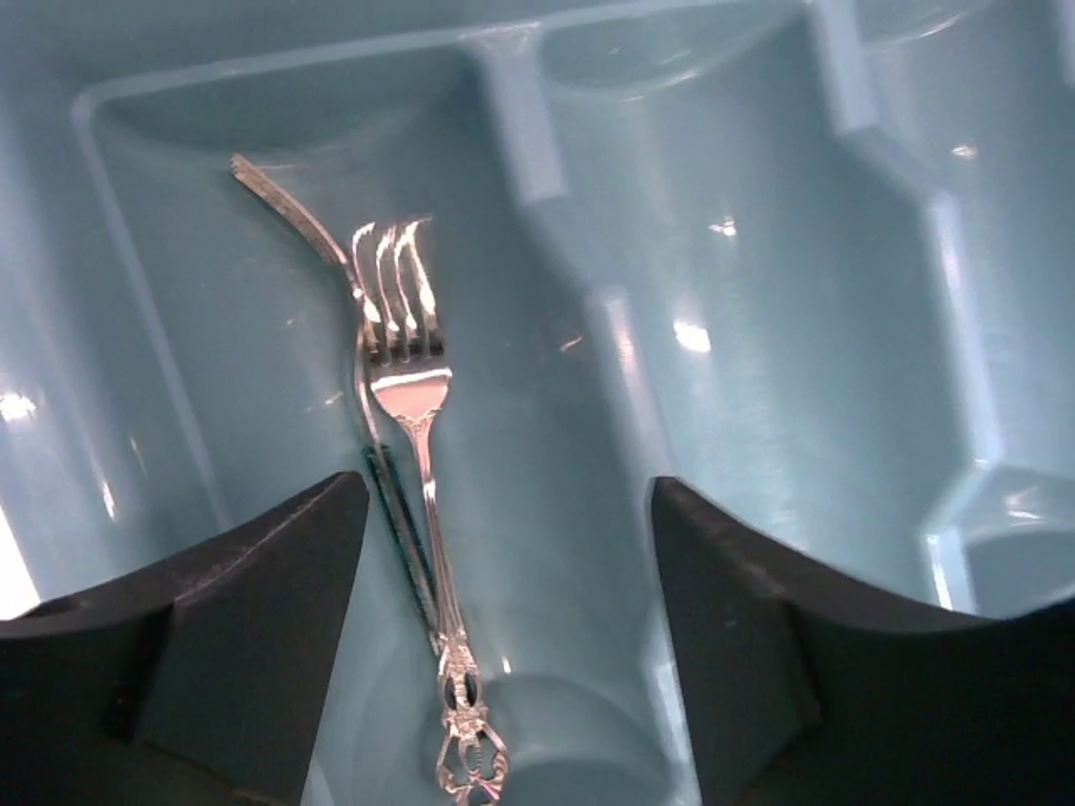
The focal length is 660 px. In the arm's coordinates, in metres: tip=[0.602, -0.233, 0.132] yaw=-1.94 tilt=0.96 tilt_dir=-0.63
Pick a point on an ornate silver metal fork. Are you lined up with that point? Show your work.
Ornate silver metal fork: at (417, 395)
Where the gripper would land if lowered straight down: (436, 469)
Gap right in the image ≈ -0.007 m
Gap up in the image ≈ 0.024 m
Image right, in the arm's axes = (cos(yaw), sin(yaw)) = (cos(-1.94), sin(-1.94)) = (-0.361, -0.933)
Image up, in the arm's axes = (-sin(yaw), cos(yaw)) = (0.933, -0.361)
Move = gap right * image right + gap up * image up = -0.007 * (-0.361, -0.933) + 0.024 * (0.933, -0.361) = (0.025, -0.002) m
Target = tip + move = (0.602, -0.233) + (0.025, -0.002) = (0.627, -0.235) m
Distance to move = sqrt(0.025^2 + (-0.002)^2) = 0.025 m
Lined up (within 0.02 m)? 0.025 >= 0.02, so no
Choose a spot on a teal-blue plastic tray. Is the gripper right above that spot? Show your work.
Teal-blue plastic tray: at (630, 361)
Where the gripper would land if lowered straight down: (436, 469)
Gap right in the image ≈ 0.038 m
Gap up in the image ≈ 0.031 m
Image right, in the arm's axes = (cos(yaw), sin(yaw)) = (cos(-1.94), sin(-1.94)) = (-0.361, -0.933)
Image up, in the arm's axes = (-sin(yaw), cos(yaw)) = (0.933, -0.361)
Move = gap right * image right + gap up * image up = 0.038 * (-0.361, -0.933) + 0.031 * (0.933, -0.361) = (0.015, -0.047) m
Target = tip + move = (0.602, -0.233) + (0.015, -0.047) = (0.617, -0.280) m
Distance to move = sqrt(0.015^2 + (-0.047)^2) = 0.049 m
Lined up (within 0.02 m)? 0.049 >= 0.02, so no
